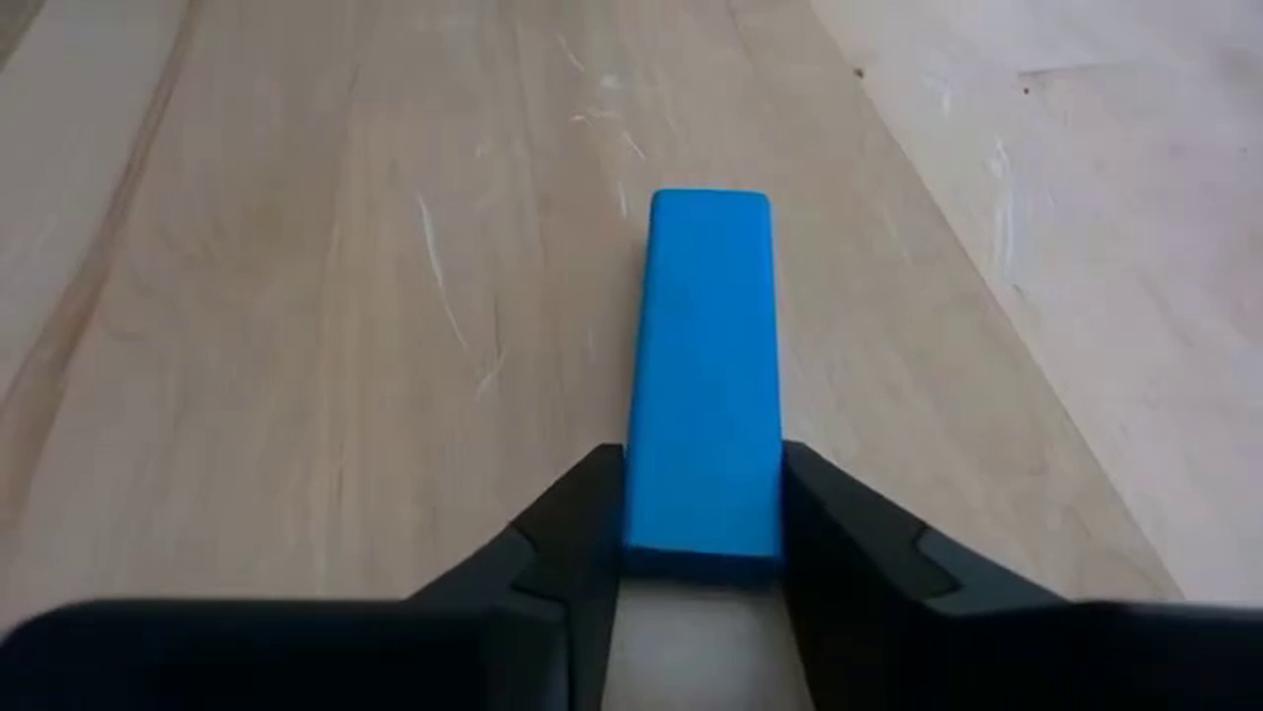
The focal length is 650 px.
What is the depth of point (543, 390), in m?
0.113
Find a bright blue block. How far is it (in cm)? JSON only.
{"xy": [703, 437], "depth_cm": 9.9}
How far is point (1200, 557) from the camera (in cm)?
10.1
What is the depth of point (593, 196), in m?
0.138
